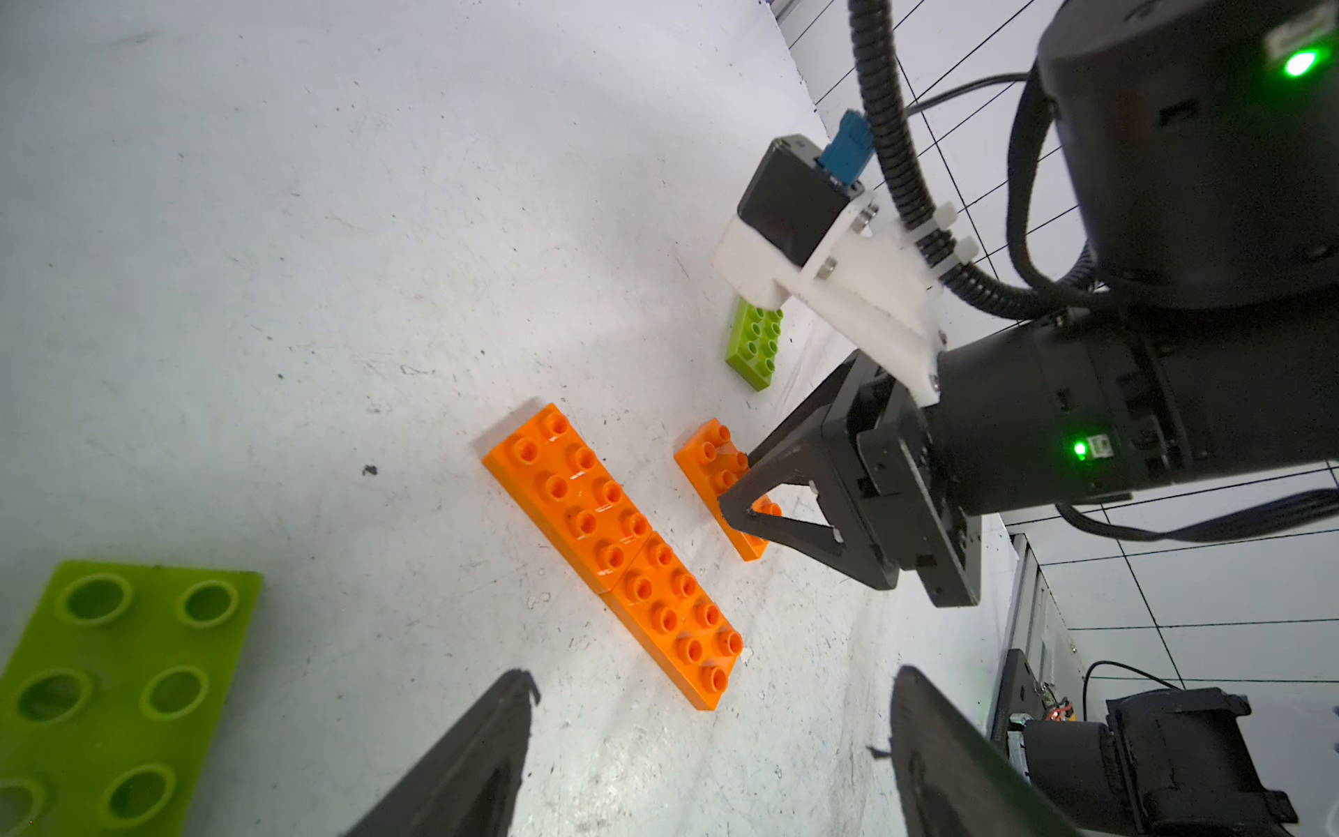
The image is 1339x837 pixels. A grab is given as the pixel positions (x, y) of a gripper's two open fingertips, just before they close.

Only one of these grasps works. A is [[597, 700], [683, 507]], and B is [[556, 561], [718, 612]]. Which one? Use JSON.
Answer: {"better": "A", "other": "too_narrow"}

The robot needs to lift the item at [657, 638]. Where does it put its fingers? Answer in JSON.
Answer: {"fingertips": [[582, 624], [657, 512]]}

